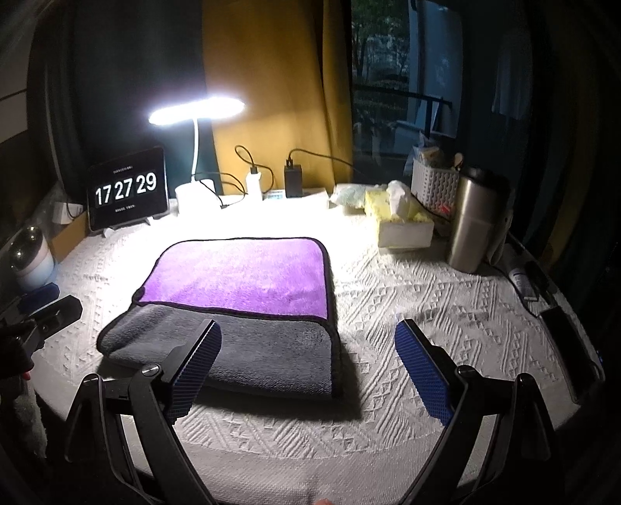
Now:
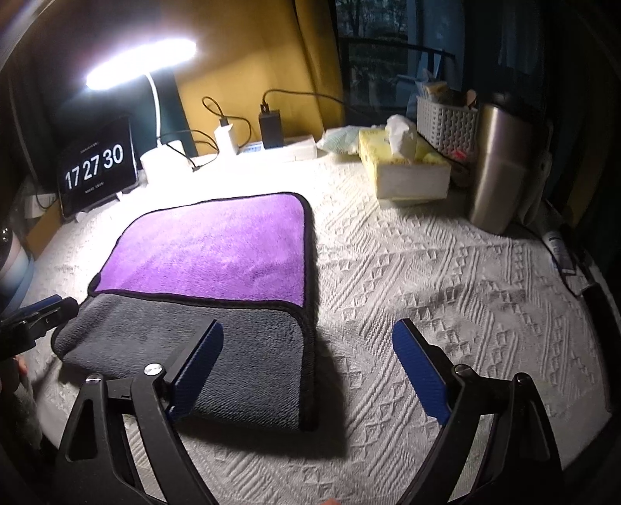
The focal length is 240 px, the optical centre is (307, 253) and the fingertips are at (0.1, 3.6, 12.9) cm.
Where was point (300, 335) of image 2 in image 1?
[328, 337]
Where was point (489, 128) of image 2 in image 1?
[464, 195]
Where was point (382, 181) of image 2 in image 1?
[382, 234]
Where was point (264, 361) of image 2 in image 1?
[303, 354]
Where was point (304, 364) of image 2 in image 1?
[332, 354]
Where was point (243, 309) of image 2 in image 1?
[285, 320]
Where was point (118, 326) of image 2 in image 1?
[172, 331]
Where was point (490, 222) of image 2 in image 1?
[464, 264]
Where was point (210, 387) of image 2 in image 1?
[267, 371]
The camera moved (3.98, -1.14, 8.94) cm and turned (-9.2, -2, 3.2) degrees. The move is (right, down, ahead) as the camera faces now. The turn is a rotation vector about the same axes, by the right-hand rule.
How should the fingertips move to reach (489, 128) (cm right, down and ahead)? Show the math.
Match in image 1: (464, 195)
Lens distortion: too large to triangulate
Depth ≈ 17.0 cm
Right of the camera ≈ 19.0 cm
Down from the camera ≈ -13.1 cm
From the fingertips = (right, down, depth) - fingertips = (19.0, -13.1, 17.0) - (0.1, 3.6, 12.9) = (18.9, -16.7, 4.1) cm
Would closing now pinch that exact spot? no
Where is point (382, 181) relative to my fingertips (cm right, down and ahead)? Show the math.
Match in image 1: (382, 234)
Lens distortion: small
Without the rotation = (382, 234) rotated by (9.2, 2, -3.2) degrees = (391, 189)
Shift in x = 391 - 382 = 9 px, too small to triangulate
Depth ≈ 24.6 cm
Right of the camera ≈ 8.2 cm
Down from the camera ≈ -8.0 cm
From the fingertips = (right, down, depth) - fingertips = (8.2, -8.0, 24.6) - (0.1, 3.6, 12.9) = (8.1, -11.6, 11.7) cm
Would closing now pinch that exact spot? no
